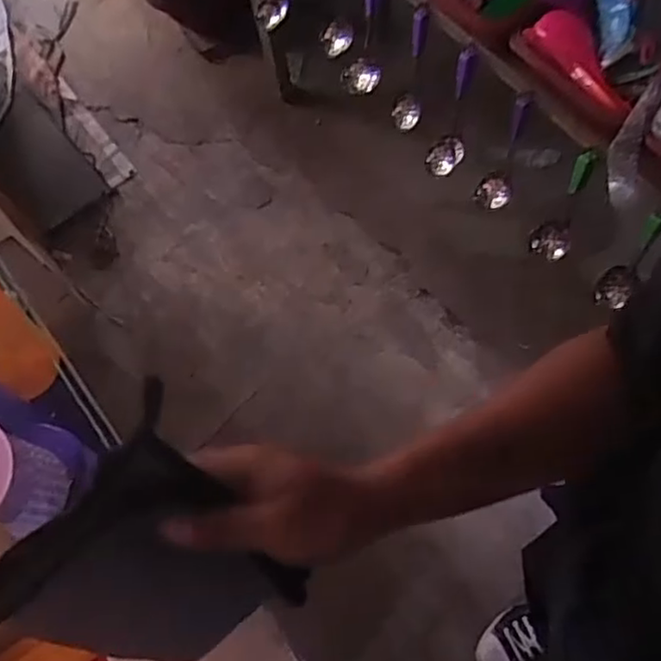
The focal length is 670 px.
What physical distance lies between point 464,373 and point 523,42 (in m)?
0.758

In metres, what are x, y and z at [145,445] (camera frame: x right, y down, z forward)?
(-0.094, 0.058, 0.339)

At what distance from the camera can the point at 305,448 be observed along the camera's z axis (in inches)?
59.76

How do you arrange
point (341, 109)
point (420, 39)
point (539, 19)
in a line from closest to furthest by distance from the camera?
point (539, 19)
point (420, 39)
point (341, 109)

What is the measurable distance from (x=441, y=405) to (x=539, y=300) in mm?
318

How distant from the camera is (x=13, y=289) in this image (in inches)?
36.19

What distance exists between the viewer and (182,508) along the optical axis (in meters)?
0.342

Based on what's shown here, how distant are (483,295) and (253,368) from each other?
0.548 metres

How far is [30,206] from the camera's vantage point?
1.687 m

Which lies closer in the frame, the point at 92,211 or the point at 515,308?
the point at 515,308

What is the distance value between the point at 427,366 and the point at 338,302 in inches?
10.72

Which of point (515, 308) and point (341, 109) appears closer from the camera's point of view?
point (515, 308)

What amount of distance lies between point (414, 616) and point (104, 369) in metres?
0.888

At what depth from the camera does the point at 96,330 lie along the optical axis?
160.4 cm

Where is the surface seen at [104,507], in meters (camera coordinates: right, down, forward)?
(-0.111, 0.087, 0.326)

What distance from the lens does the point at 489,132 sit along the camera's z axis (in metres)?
1.671

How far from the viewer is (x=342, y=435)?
5.064 ft

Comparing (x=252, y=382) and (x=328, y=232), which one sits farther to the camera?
(x=328, y=232)

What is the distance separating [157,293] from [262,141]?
523 millimetres

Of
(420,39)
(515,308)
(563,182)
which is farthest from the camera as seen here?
(563,182)

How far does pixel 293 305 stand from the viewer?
5.255 ft

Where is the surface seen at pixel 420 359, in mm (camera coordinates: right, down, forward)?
(207, 68, 1532)

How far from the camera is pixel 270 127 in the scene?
6.182 ft
